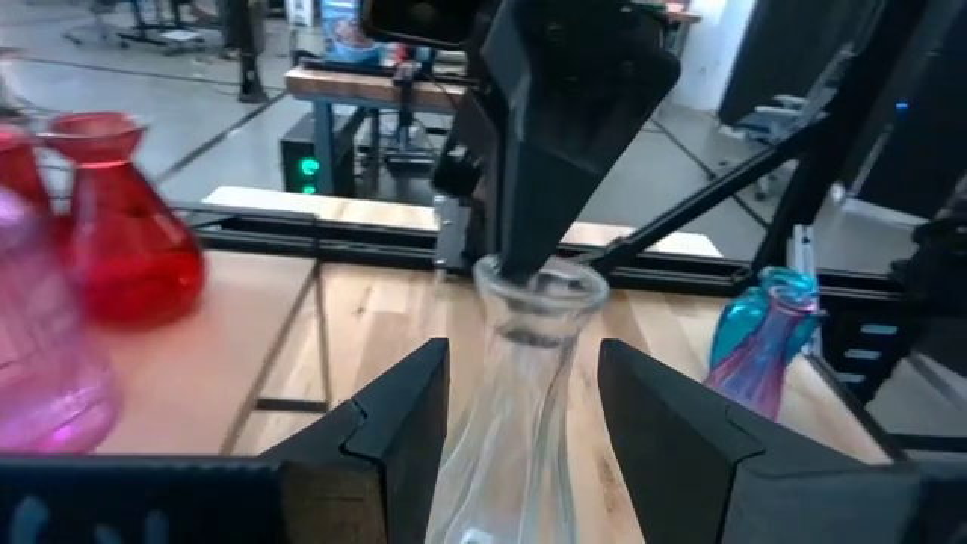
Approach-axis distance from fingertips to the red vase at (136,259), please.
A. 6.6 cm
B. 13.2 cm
B
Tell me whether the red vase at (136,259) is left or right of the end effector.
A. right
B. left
B
